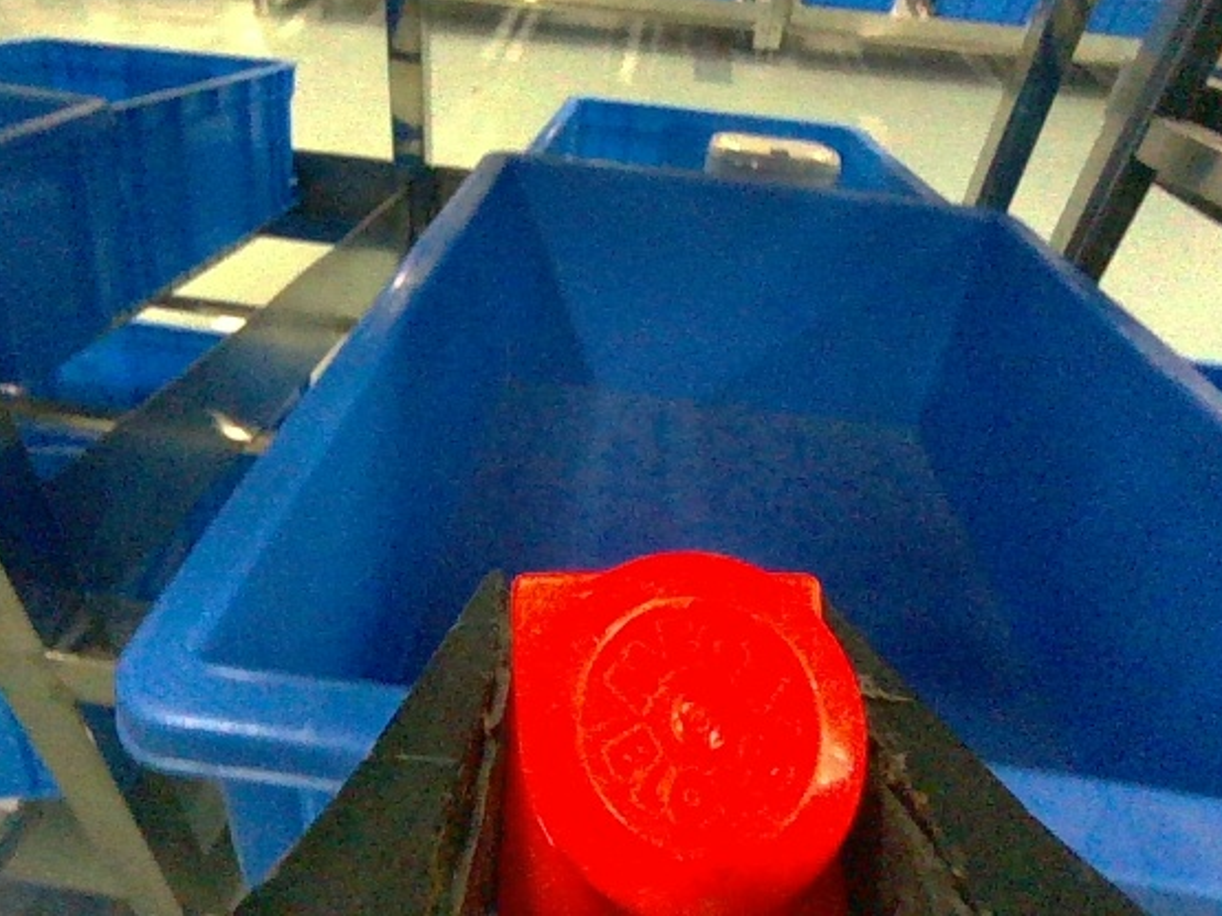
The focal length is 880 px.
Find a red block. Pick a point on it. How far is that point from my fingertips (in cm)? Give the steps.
Where the fingertips would meet: at (644, 604), depth ≈ 10.1 cm
Red block: at (685, 729), depth ≈ 7.0 cm
Forward = object depth - fingertip depth = 7.0 - 10.1 = -3.1 cm
Right of the fingertips ≈ 0.1 cm
Down from the fingertips ≈ 0.3 cm
Total distance = √(forward² + right² + down²) = √((-3.1)² + 0.1² + 0.3²) = 3.1 cm
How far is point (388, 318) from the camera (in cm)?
35.3
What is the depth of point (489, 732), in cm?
7.2
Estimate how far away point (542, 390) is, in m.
0.66
